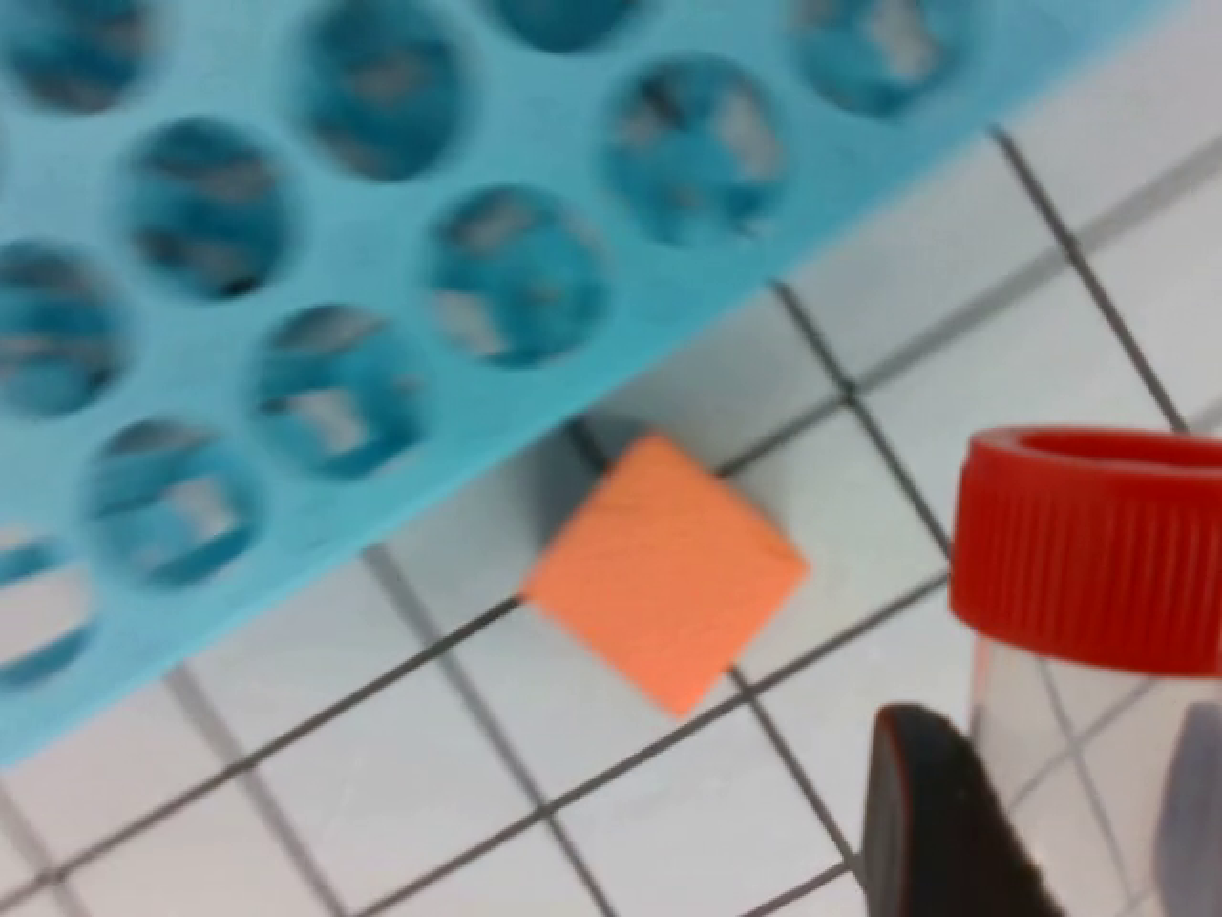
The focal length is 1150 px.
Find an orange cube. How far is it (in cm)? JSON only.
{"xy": [667, 572], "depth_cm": 19.0}
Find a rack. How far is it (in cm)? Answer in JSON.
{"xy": [363, 241], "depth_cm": 17.2}
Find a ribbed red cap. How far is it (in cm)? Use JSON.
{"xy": [1089, 556], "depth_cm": 9.0}
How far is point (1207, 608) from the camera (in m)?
0.09
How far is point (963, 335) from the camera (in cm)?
21.7
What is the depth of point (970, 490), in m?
0.10
